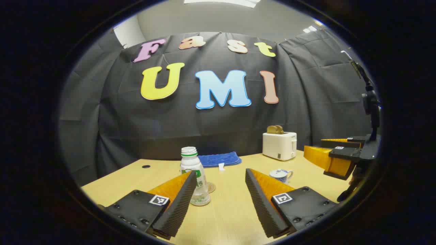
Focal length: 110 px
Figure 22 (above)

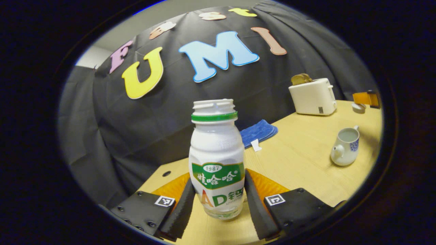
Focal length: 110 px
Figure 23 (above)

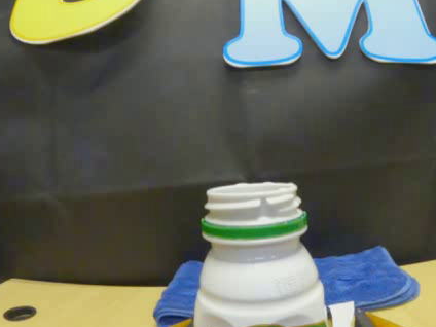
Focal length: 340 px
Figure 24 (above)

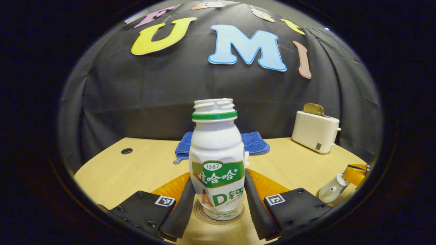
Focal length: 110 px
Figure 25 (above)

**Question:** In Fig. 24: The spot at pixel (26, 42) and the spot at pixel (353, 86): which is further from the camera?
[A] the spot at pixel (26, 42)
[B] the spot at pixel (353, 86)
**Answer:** [A]

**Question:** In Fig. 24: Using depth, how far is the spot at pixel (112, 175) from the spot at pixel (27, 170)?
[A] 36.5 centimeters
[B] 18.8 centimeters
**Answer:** [B]

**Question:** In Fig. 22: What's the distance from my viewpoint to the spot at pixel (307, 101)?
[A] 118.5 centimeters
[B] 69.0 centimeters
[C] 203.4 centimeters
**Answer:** [B]

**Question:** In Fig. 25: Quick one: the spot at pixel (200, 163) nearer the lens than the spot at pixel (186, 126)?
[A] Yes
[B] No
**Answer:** [A]

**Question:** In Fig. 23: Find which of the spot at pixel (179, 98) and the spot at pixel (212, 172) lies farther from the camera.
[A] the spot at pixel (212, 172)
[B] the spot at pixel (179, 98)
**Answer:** [B]

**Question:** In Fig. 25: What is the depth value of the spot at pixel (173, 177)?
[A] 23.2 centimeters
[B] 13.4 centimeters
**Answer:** [A]

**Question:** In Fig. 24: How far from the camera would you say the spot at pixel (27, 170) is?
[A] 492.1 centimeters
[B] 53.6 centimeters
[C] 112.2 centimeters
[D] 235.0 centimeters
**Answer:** [B]

